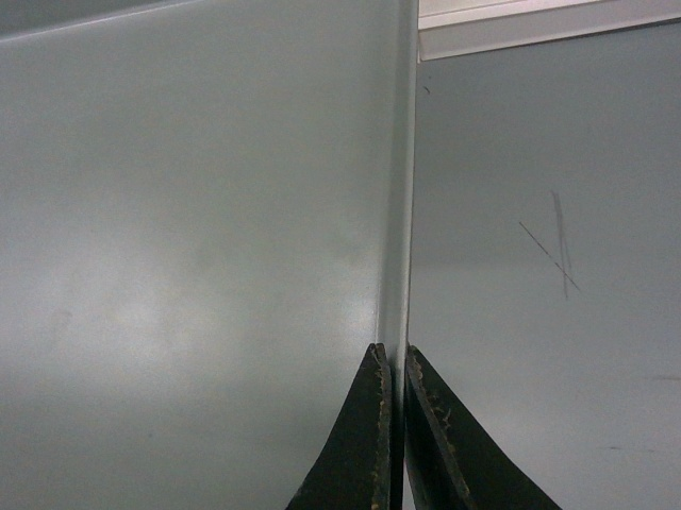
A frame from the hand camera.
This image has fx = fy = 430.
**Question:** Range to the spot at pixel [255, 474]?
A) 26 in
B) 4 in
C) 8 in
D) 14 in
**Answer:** B) 4 in

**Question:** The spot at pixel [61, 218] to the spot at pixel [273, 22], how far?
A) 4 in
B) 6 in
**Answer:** A) 4 in

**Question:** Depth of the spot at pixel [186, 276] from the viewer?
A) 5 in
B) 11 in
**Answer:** A) 5 in

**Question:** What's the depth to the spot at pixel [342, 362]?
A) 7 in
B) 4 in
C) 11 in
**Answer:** B) 4 in

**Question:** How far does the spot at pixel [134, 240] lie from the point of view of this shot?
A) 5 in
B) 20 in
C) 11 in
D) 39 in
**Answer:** A) 5 in

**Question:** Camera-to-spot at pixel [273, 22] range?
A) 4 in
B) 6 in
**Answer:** B) 6 in

